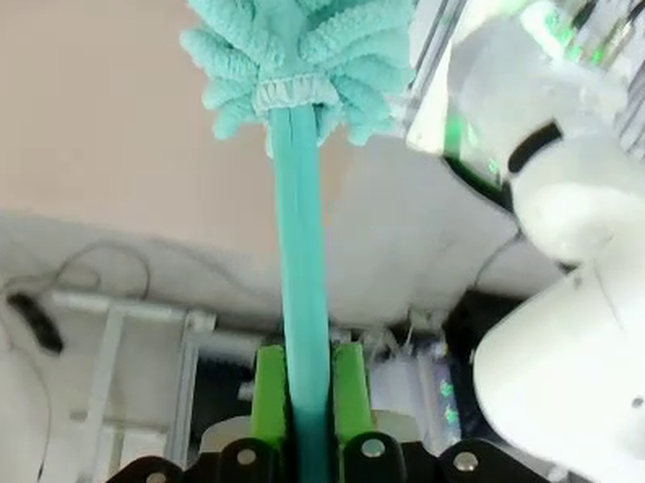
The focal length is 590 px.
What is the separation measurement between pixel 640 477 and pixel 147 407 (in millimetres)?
2487

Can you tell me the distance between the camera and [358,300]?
6.676 ft

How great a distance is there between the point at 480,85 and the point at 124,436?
8.910 ft

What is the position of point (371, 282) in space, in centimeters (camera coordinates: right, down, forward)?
(16.4, 13.6, 196.5)

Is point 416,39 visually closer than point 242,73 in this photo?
No

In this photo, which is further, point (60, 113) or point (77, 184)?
point (77, 184)

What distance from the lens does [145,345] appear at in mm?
2190

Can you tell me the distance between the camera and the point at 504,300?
6.729 ft

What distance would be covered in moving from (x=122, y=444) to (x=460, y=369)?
1.816 metres

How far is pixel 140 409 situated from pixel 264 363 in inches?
104.75

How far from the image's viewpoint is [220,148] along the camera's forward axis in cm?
51.1

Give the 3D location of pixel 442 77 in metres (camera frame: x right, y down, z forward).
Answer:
(0.134, -0.178, 0.624)

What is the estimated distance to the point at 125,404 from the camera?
2.525 m

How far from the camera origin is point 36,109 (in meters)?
0.465

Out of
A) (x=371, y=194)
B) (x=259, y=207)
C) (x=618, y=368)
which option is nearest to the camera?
(x=618, y=368)

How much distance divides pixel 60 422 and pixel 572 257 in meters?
2.872

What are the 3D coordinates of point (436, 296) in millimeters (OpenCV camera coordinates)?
(401, 195, 2047)

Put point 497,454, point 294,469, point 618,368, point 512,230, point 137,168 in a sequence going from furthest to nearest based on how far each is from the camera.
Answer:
point 512,230
point 137,168
point 618,368
point 294,469
point 497,454

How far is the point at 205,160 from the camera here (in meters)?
0.518

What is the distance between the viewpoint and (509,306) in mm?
2034

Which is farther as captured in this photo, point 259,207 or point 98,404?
point 98,404

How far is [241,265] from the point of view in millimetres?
1913

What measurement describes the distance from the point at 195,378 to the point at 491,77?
1625mm
